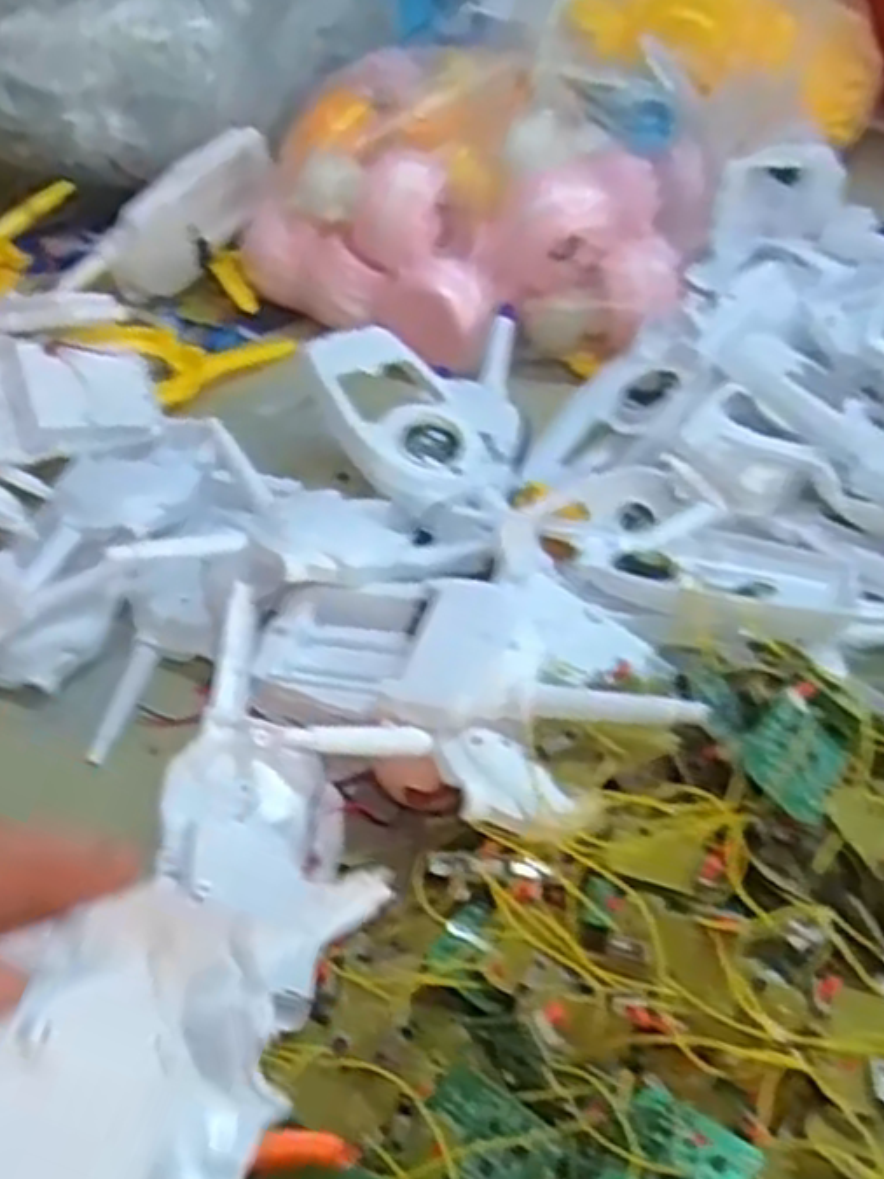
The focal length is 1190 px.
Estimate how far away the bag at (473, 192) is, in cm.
64.5
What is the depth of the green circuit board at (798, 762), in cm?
41.2
